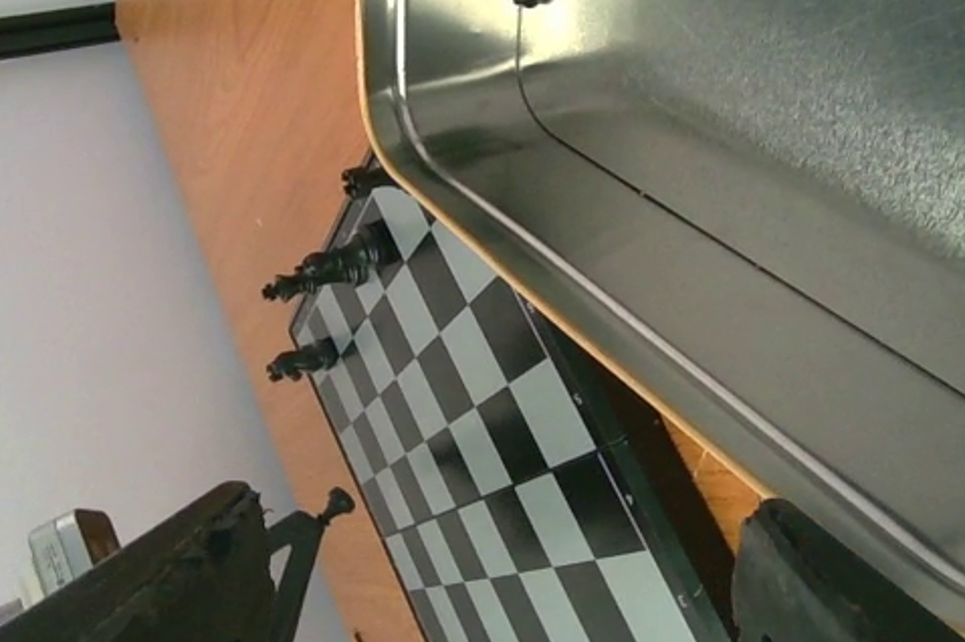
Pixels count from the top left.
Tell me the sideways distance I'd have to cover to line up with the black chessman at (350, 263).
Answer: left: 6.6 centimeters
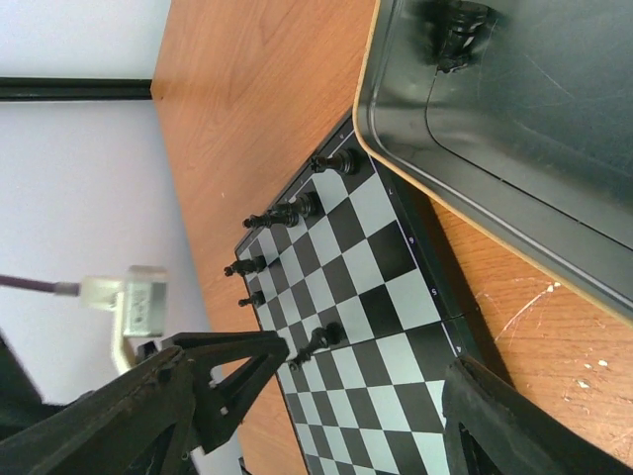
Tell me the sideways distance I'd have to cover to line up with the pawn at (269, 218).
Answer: left: 4.2 centimeters
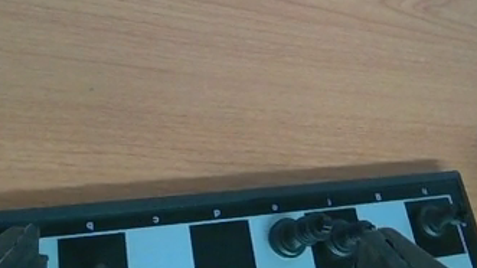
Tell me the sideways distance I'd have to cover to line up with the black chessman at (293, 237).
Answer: right: 4.6 centimeters
